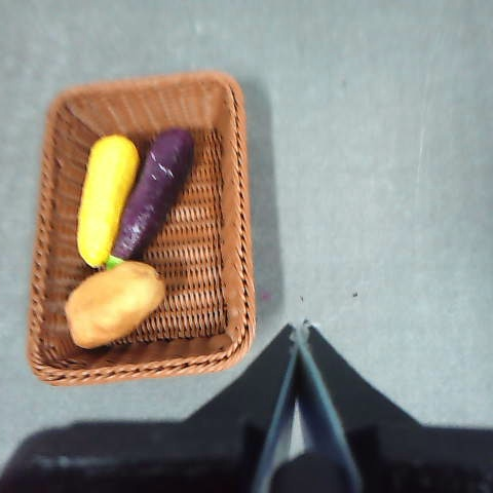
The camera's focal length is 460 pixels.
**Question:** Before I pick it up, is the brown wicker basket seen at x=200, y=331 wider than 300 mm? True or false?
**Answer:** false

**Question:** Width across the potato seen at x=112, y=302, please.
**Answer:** About 58 mm, judging by the image.

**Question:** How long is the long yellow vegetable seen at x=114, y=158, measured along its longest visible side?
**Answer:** About 127 mm, I think.

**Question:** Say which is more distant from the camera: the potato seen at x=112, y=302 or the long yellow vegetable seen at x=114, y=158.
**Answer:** The long yellow vegetable is the more distant one.

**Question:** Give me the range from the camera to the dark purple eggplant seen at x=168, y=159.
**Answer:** It's roughly 440 mm from the lens.

